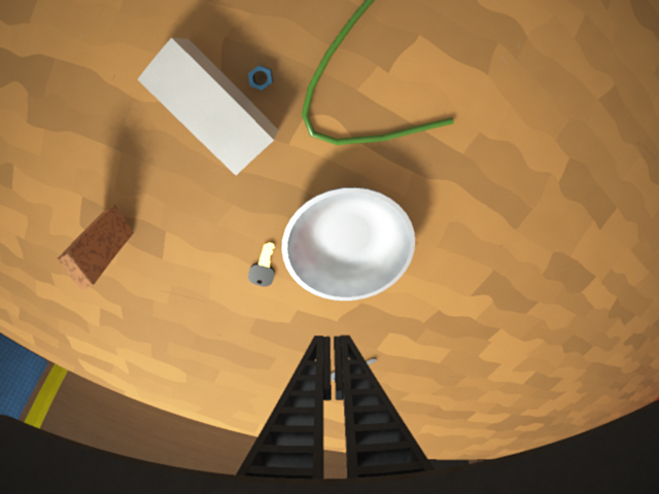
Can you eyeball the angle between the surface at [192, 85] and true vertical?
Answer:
90°.
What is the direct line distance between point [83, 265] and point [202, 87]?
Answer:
129 mm.
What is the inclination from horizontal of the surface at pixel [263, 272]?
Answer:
1°.
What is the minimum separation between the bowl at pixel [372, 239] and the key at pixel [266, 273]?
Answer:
17 mm.
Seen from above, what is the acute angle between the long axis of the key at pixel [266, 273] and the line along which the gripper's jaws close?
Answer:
69°.
